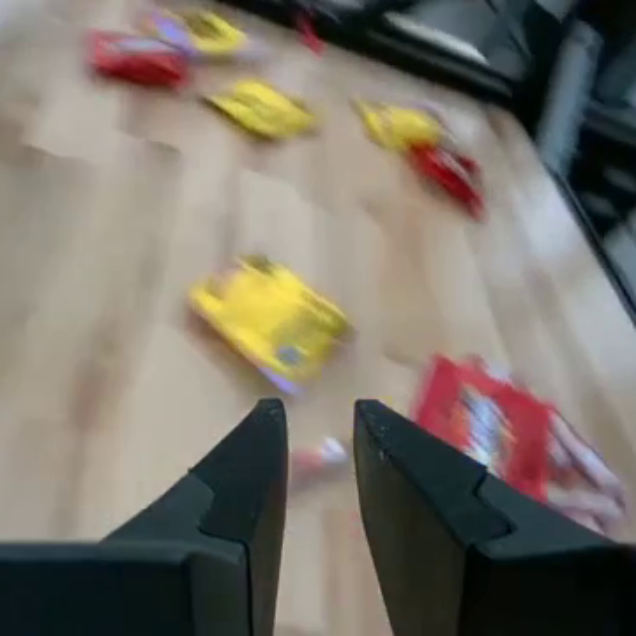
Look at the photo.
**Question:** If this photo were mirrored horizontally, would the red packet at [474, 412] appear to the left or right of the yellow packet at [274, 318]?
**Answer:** Left.

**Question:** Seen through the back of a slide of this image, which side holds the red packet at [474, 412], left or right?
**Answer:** Left.

